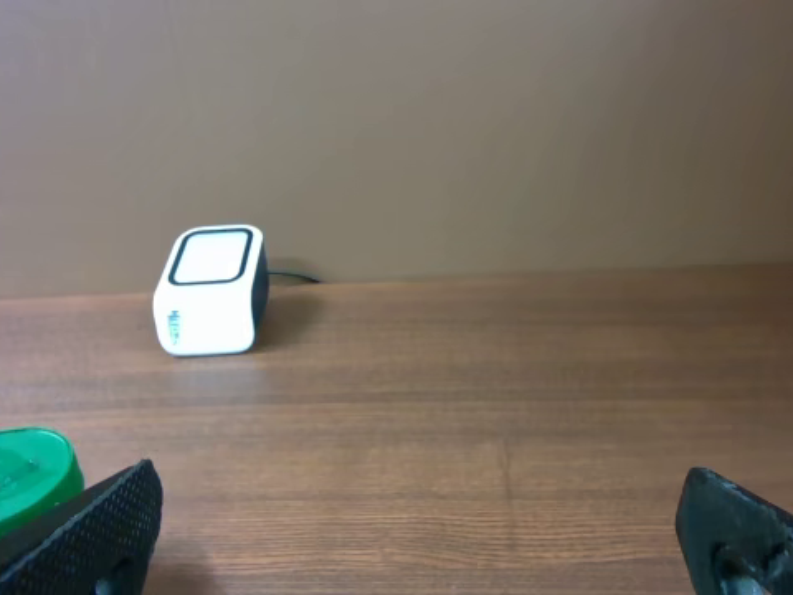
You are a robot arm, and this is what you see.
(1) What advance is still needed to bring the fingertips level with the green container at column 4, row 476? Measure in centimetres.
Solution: 11.8
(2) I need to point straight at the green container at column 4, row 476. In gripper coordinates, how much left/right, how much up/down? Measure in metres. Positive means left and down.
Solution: (0.196, 0.109)
